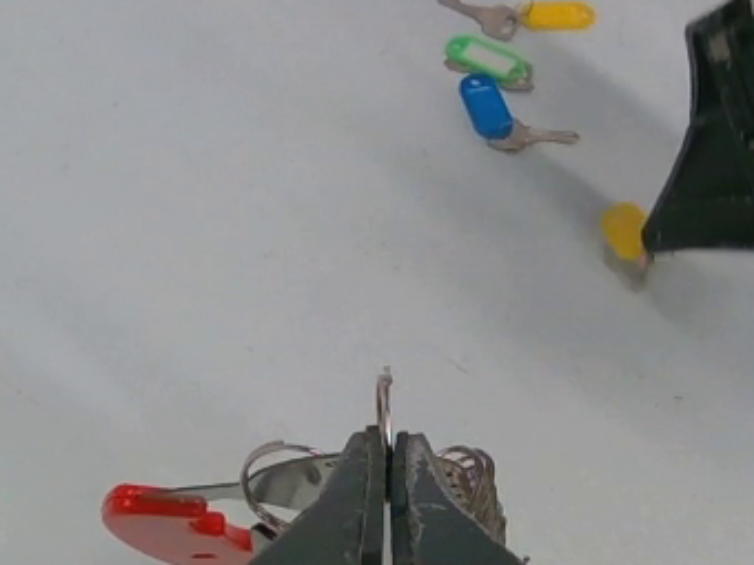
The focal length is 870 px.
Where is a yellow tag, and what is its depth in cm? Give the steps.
Location: (624, 220)
Edges: (624, 202), (624, 260)
Apparent span = 260 − 202 = 58 px
Physical span ≈ 3.3 cm
Depth = focal length × physical span ÷ apparent span = 870 × 3.3 ÷ 58 = 49.5 cm
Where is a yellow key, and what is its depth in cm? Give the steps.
Location: (539, 12)
Edges: (522, 15), (595, 15)
Apparent span = 595 − 522 = 73 px
Physical span ≈ 4.7 cm
Depth = focal length × physical span ÷ apparent span = 870 × 4.7 ÷ 73 = 56.0 cm
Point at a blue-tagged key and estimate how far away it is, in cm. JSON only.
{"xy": [486, 105], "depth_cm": 49.5}
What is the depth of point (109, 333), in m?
0.42
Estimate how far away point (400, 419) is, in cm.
41.2
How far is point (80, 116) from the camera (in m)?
0.48
